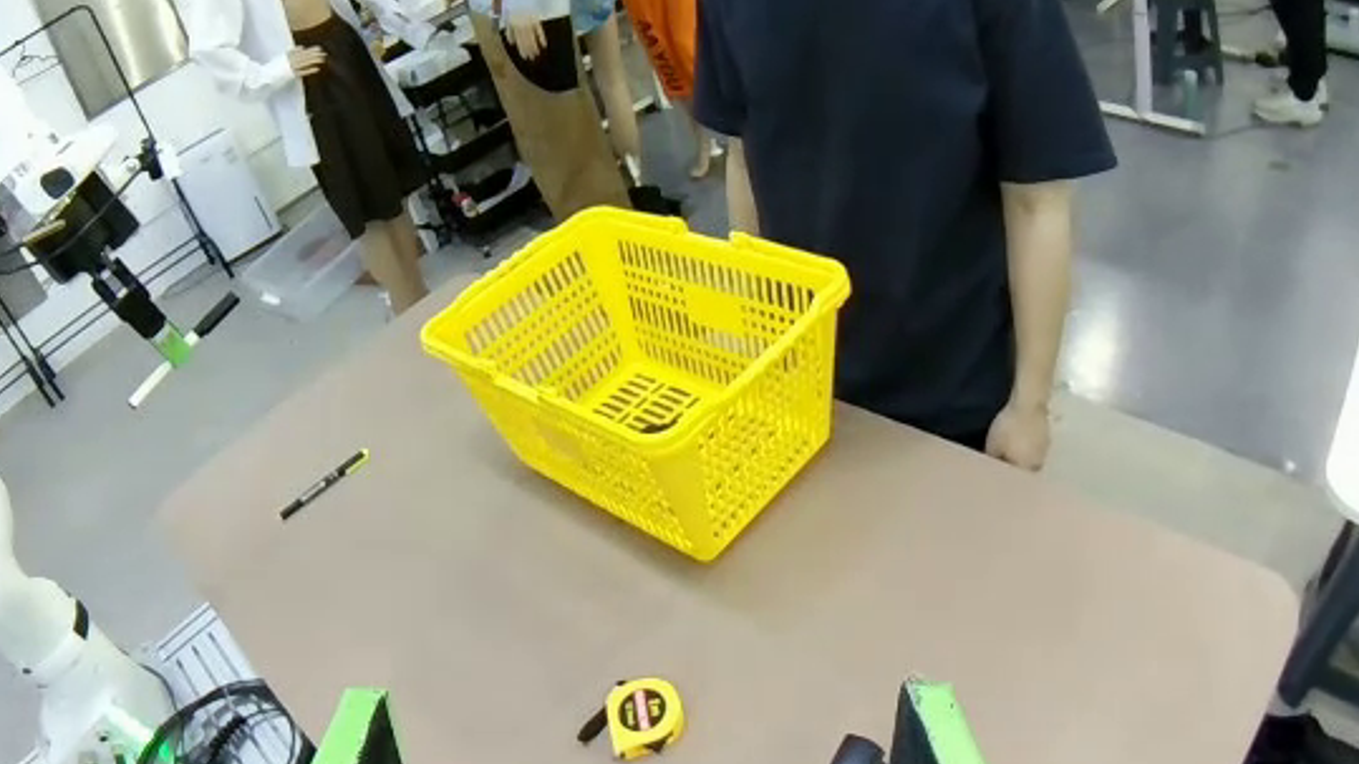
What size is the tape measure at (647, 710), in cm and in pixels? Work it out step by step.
True size ≈ 6.9 cm
Edges: (615, 753), (669, 683)
Size in the image = sqrt((669 - 615)^2 + (753 - 683)^2) = 88 px
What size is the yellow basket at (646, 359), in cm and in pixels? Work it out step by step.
True size ≈ 36.7 cm
Edges: (501, 267), (822, 441)
Size in the image = sqrt((822 - 501)^2 + (441 - 267)^2) = 365 px
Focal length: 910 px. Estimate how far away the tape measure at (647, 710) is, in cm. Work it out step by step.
Distance from the camera = focal length * true size / size in the image = 910 * 6.9 / 88 = 71.4 cm
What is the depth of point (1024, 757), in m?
0.58
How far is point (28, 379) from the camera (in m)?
3.81
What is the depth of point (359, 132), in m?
2.34
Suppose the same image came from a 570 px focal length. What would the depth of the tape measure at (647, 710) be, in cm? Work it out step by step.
Distance from the camera = focal length * true size / size in the image = 570 * 6.9 / 88 = 44.7 cm
